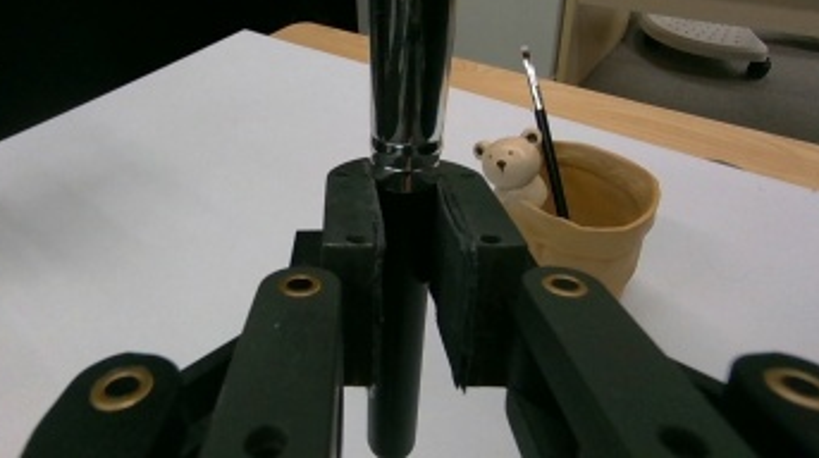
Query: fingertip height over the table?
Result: about 173 millimetres
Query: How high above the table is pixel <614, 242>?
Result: about 68 millimetres
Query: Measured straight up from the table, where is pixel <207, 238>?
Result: about 0 millimetres
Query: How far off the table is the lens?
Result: about 246 millimetres
